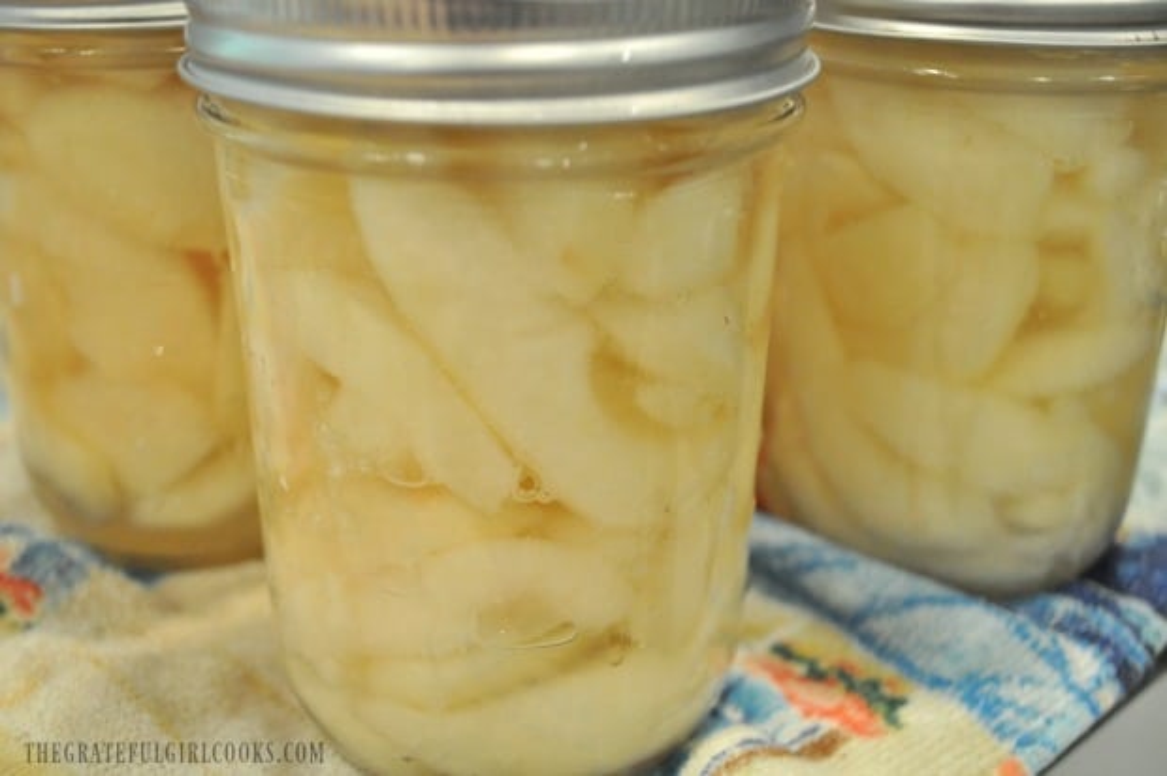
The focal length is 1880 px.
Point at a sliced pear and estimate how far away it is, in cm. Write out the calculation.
Position in the image: (511, 349)
Endpoints: (371, 179), (654, 518)
Size in pixels = √((654 - 371)² + (518 - 179)²) = 442 px
Physical size ≈ 6.2 cm
Depth = focal length × physical size / size in pixels = 1880 × 6.2 / 442 = 26.4 cm
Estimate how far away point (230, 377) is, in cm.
34.5
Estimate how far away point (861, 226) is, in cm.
34.3
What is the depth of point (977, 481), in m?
0.349
